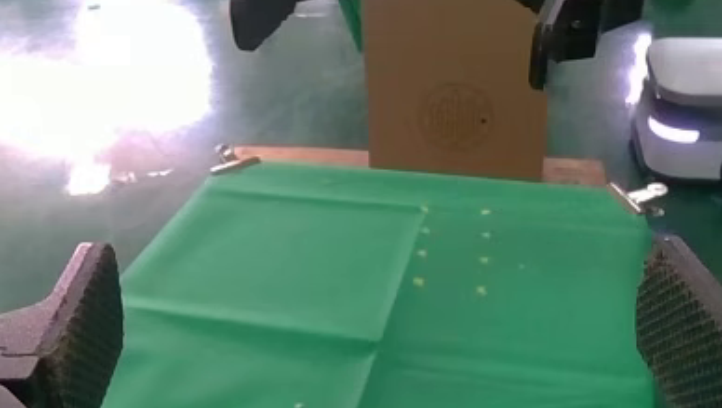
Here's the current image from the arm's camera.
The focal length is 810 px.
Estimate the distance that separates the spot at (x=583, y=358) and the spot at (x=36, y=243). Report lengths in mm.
Around 1758mm, point to point.
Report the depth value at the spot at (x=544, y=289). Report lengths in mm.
Maybe 888mm.
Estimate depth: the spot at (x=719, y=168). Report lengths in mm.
Its depth is about 2224mm.
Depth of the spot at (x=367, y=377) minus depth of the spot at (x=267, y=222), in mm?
My estimate is -207mm.
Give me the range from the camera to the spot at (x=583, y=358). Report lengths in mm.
798mm or so.
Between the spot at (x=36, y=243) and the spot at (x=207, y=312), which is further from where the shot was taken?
It's the spot at (x=36, y=243).
